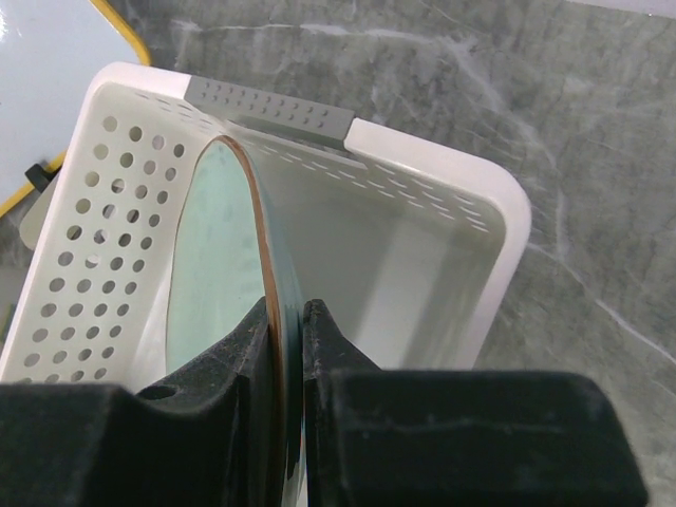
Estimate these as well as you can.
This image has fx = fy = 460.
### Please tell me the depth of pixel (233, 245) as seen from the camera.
About 23.1 centimeters.

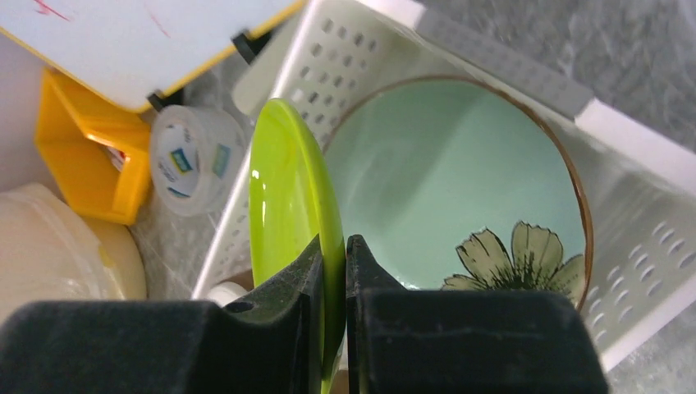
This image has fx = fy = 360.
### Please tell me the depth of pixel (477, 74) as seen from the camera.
About 17.5 centimeters.

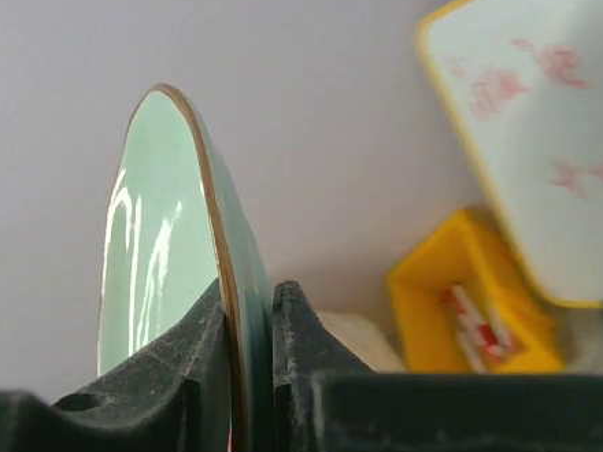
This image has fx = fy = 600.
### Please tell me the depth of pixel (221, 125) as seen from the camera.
About 54.9 centimeters.

